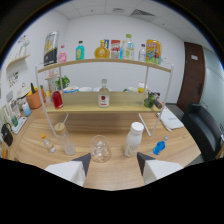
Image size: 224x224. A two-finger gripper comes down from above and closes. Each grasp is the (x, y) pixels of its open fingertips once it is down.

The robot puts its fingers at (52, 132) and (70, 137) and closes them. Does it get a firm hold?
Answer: Yes

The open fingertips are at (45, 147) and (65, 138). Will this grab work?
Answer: No

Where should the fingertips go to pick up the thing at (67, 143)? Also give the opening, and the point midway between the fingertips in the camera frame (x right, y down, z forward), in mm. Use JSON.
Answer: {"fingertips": [[54, 137], [69, 130]], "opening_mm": 62, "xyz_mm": [-165, 70, 249]}

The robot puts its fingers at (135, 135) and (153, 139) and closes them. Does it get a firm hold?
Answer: No

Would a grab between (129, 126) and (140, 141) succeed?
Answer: Yes

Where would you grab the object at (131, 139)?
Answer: [[126, 131], [144, 136]]

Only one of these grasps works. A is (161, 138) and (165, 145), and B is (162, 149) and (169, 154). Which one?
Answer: A

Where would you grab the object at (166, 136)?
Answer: [[159, 139], [167, 144]]

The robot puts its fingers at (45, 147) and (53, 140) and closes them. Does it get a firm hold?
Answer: No

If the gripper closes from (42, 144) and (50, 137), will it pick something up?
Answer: Yes

